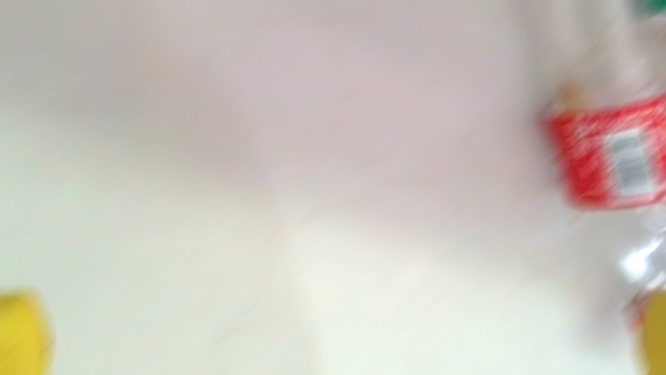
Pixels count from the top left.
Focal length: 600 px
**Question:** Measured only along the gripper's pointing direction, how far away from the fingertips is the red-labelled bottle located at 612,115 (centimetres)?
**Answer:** Around 16.7 centimetres

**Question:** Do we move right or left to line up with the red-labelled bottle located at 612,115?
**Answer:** Right

